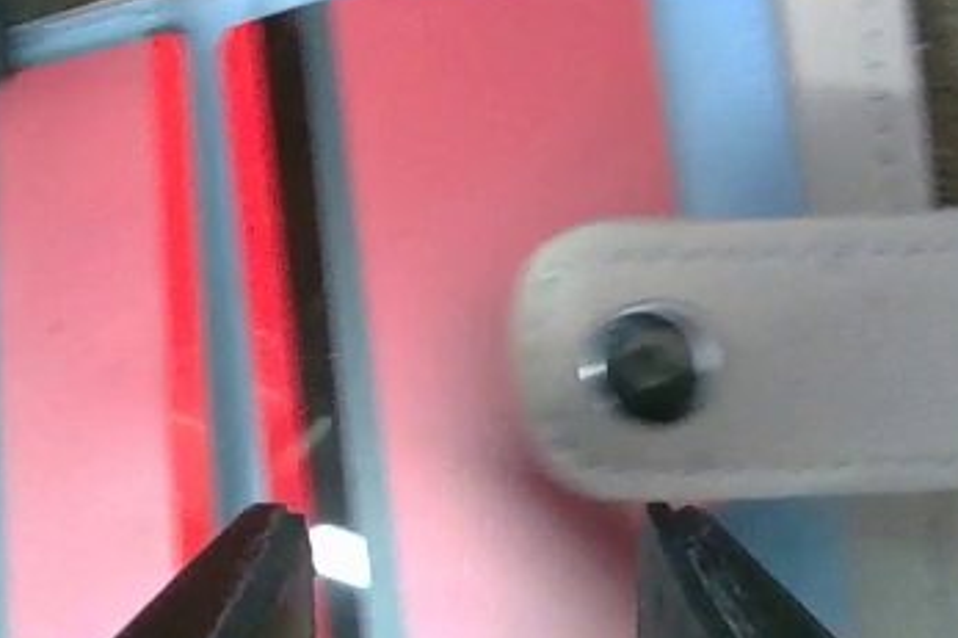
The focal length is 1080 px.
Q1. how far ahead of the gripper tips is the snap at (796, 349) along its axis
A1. About 0.005 metres.

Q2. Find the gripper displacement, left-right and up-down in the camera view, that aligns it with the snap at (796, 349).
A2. Right by 0.027 metres; up by 0.020 metres.

